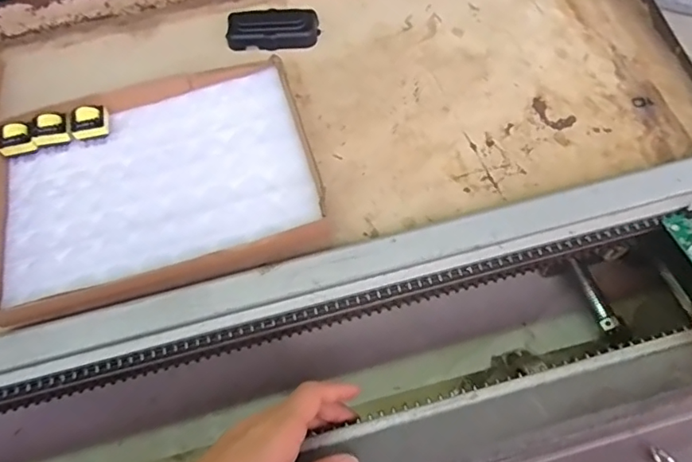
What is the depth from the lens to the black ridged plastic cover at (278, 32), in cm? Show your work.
Edge pixels: (227, 31), (320, 31)
Real size across the line of sight ≈ 11.2 cm
Apparent size = 320 − 227 = 93 px
Focal length ≈ 530 px
Distance = focal length × real size / apparent size = 530 × 11.2 / 93 = 63.8 cm
